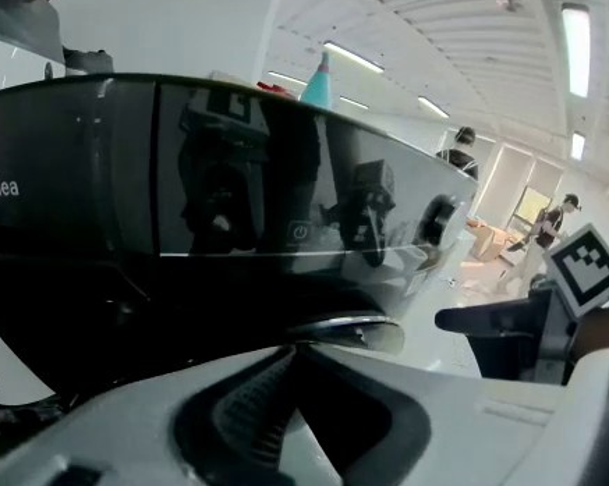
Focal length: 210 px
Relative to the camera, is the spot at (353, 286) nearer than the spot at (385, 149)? No
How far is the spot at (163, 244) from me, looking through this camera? 3.9 inches
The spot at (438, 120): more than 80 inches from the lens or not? Yes
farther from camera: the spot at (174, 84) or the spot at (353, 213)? The spot at (353, 213)
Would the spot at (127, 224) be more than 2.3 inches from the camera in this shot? Yes
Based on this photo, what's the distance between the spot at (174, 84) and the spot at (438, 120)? 264.5 inches
